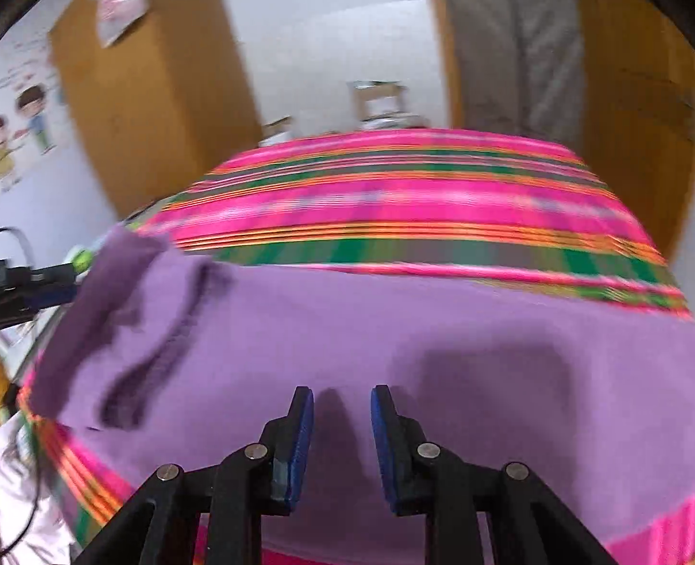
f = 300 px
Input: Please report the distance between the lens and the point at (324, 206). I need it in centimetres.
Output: ~32.2 centimetres.
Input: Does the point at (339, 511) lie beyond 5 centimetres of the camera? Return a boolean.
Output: True
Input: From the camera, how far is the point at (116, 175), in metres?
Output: ~1.093 metres.
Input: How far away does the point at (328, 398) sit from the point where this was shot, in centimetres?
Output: ~13.6 centimetres.
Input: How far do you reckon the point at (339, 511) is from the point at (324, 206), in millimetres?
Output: ~290 millimetres.
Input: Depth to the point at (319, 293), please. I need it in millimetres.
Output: ~188 millimetres.
